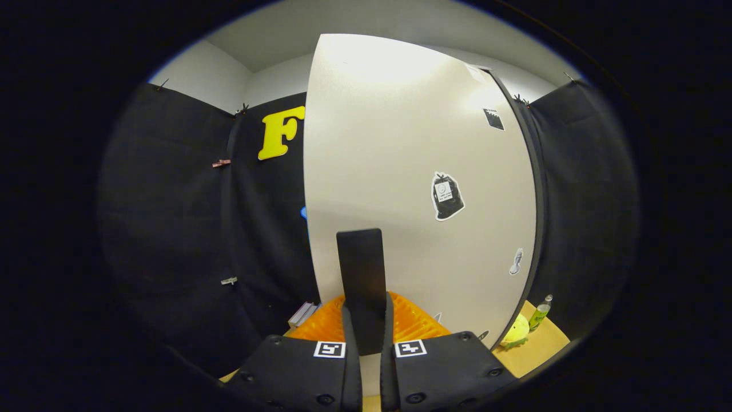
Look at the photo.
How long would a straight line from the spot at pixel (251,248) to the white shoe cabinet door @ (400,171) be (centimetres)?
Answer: 87.8
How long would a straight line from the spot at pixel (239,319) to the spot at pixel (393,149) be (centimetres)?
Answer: 108.9
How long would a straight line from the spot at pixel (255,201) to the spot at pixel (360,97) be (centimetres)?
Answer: 82.1
